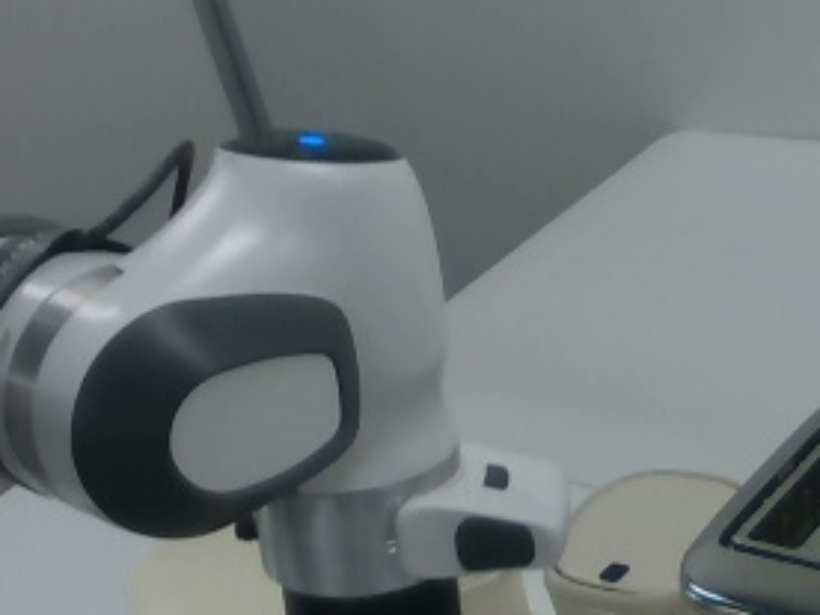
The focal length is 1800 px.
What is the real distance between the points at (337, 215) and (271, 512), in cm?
13.0
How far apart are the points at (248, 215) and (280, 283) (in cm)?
2.7
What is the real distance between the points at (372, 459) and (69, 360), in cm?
13.0
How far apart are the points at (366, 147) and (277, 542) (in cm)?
16.3
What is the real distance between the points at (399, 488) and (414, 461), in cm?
1.2
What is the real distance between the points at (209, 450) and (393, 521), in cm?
10.6
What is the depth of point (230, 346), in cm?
62.8
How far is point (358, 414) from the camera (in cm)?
69.0
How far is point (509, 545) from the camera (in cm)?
72.9
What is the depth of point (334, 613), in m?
0.740
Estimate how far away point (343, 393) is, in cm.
66.5
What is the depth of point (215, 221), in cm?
65.2
